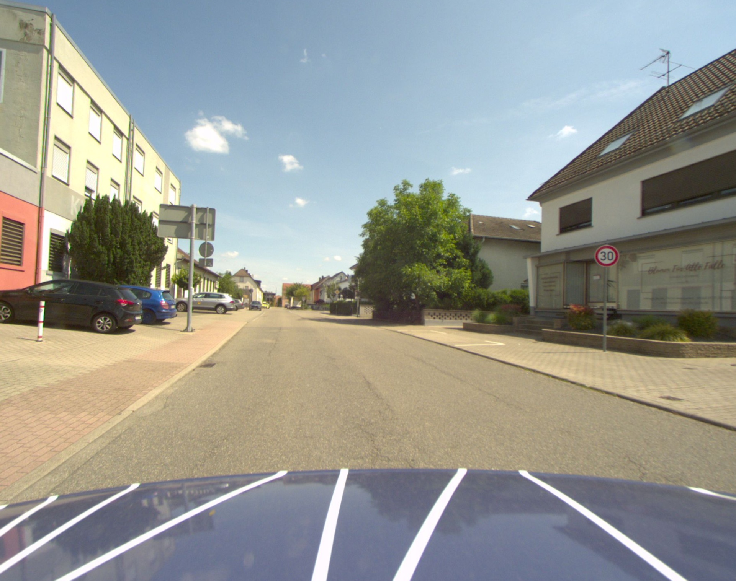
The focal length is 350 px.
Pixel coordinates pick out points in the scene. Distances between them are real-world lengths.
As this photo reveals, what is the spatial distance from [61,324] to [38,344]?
7.47 ft

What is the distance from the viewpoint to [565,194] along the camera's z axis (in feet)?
60.7

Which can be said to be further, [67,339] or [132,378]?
[67,339]

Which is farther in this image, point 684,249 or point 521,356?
point 684,249

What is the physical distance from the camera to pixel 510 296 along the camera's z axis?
930 inches

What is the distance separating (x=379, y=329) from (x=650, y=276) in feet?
37.4

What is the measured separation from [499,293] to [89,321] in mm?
21645

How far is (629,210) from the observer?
15359 millimetres

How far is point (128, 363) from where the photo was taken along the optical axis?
7402 millimetres

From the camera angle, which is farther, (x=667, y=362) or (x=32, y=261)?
(x=32, y=261)

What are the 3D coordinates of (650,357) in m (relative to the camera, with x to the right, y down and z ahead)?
(6.98, 1.68, 9.17)

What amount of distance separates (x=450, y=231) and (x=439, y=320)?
252 inches

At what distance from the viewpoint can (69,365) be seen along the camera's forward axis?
6.58m

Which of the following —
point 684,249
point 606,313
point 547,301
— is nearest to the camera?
point 684,249

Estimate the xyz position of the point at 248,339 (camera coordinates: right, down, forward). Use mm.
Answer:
(-4553, 1834, 12827)

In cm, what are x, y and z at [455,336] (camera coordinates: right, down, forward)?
(379, 200, 1559)

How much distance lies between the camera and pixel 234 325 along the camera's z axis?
16591 mm

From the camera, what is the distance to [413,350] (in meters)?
11.1

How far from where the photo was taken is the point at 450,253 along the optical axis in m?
25.0

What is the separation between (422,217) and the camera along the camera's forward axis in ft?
72.6

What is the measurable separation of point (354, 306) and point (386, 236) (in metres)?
19.4

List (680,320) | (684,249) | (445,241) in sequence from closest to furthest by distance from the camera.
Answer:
(680,320) → (684,249) → (445,241)

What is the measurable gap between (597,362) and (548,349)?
196 centimetres
